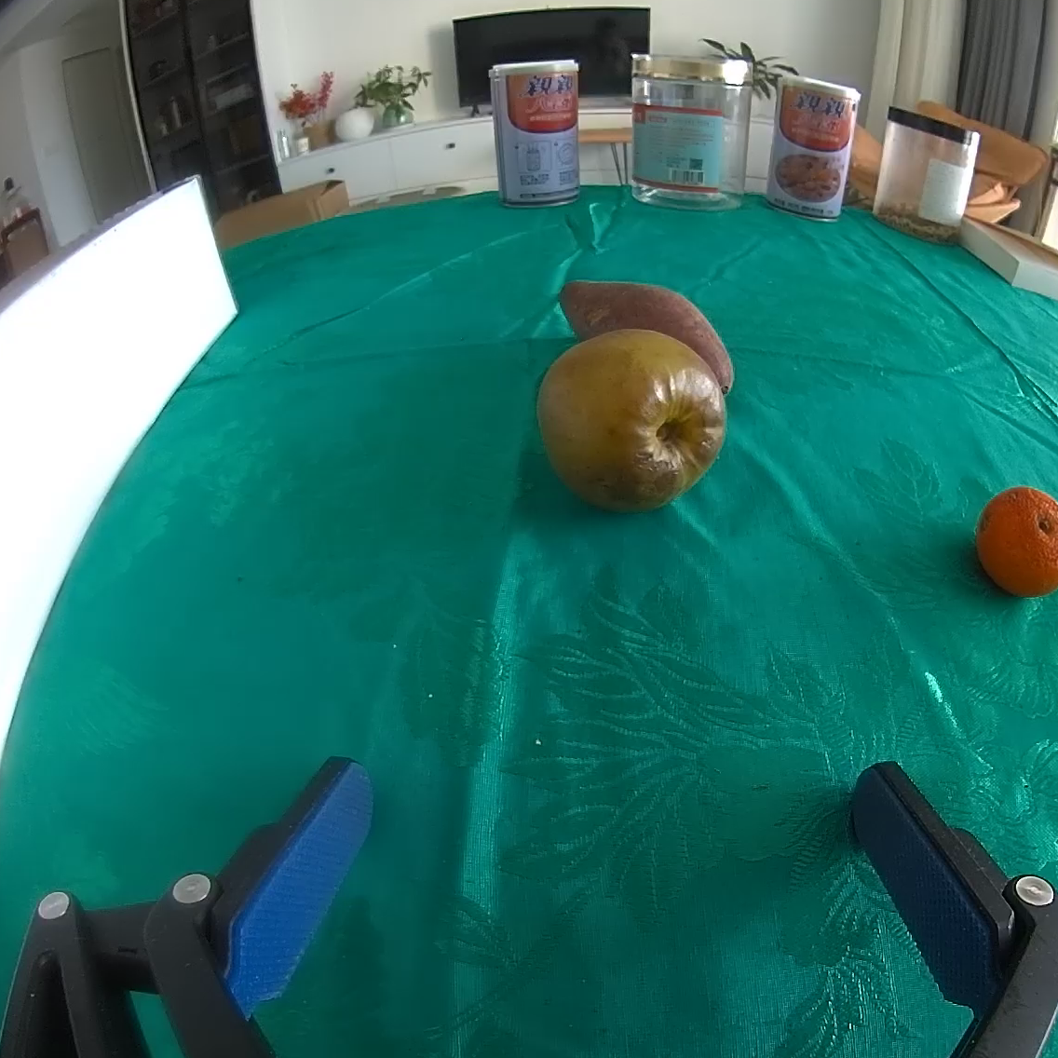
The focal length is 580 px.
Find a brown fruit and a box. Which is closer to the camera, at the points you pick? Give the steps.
Brown fruit: pixel (630, 413), depth ~ 12.5 cm
Box: pixel (315, 202), depth ~ 168.9 cm
Comparison: 12.5 < 168.9
Closer: brown fruit
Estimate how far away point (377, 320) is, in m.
0.234
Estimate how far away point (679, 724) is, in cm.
11.9
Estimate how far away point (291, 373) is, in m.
0.210
